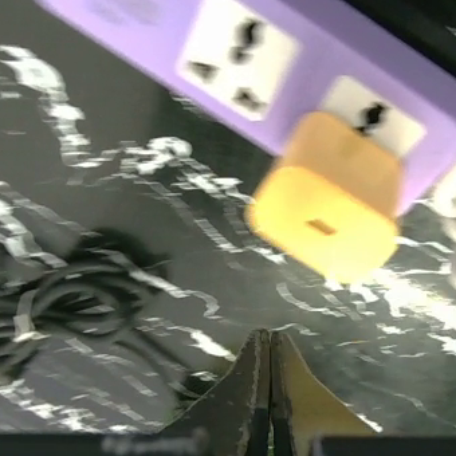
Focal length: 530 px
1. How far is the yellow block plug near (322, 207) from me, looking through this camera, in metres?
Approximately 0.158 m.
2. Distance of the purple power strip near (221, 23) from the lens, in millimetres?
Somewhere near 175 mm.
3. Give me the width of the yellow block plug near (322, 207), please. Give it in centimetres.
I'd put it at 4.2 cm.
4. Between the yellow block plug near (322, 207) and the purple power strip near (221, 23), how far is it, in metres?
My estimate is 0.073 m.
